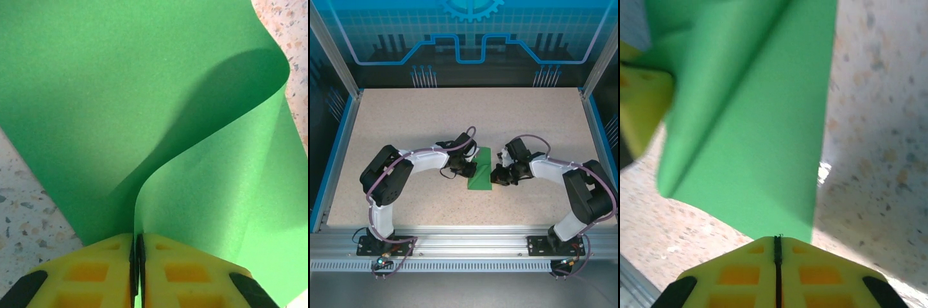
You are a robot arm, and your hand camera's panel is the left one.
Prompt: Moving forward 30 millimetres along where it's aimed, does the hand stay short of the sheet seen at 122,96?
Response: no

